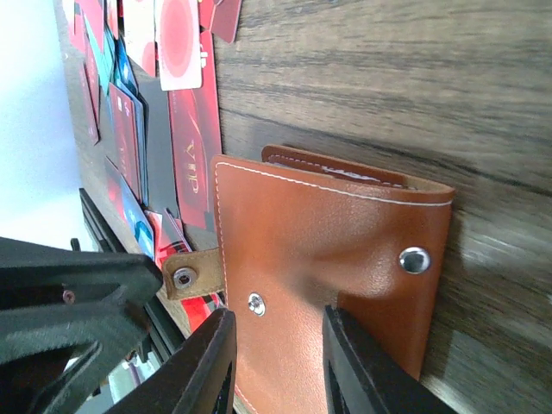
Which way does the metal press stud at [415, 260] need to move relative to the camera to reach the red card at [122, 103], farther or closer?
Farther.

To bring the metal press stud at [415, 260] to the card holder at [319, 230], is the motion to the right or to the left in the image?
Left.

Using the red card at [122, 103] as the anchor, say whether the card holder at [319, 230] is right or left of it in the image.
Right.

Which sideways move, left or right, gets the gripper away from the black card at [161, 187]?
Right.

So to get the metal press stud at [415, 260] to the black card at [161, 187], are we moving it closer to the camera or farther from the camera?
Farther.

